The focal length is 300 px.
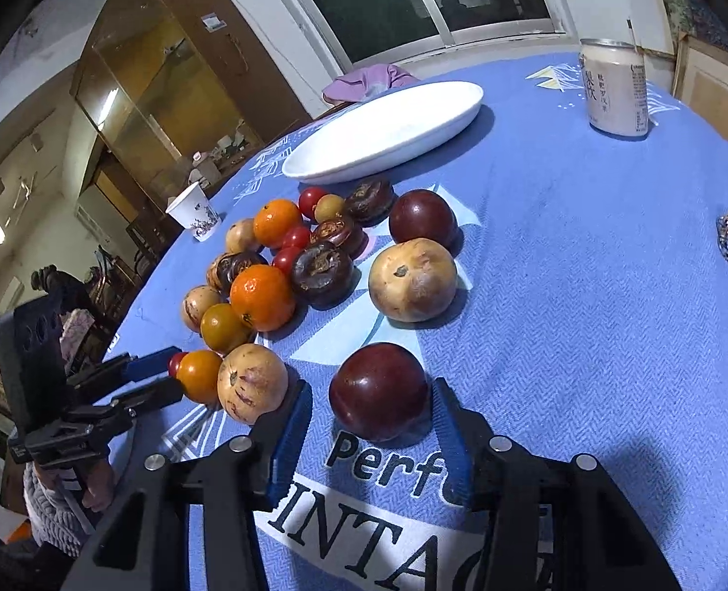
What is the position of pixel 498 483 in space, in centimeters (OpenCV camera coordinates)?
(3.4, 4.8, 6.1)

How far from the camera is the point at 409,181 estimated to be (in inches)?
9.82

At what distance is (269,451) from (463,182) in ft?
0.72

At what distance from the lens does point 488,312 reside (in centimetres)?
13.6

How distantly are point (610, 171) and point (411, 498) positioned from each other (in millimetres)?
241

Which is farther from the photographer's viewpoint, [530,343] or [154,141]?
[154,141]

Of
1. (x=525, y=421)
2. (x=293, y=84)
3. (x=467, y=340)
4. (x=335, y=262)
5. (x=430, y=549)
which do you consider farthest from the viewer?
(x=293, y=84)

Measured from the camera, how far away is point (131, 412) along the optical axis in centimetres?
13.6

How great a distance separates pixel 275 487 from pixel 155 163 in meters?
2.16

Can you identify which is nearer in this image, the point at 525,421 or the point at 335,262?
the point at 525,421

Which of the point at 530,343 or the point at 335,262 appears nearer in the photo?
the point at 530,343

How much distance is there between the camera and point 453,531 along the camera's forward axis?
0.255ft

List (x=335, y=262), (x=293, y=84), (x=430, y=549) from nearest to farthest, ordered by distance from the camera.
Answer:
(x=430, y=549), (x=335, y=262), (x=293, y=84)

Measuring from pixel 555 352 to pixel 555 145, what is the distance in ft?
0.65

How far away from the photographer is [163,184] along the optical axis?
1620mm

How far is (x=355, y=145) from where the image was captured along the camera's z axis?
36.2cm

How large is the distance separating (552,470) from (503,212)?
0.518 feet

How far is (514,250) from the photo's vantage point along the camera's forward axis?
152mm

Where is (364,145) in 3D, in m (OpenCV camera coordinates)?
(-0.001, -0.190, 0.350)

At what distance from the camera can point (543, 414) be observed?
3.73 inches

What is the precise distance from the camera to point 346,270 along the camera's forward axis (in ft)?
0.61

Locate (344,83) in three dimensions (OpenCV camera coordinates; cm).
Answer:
(-8.4, -86.3, 100.8)

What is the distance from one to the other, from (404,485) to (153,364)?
8.23 inches
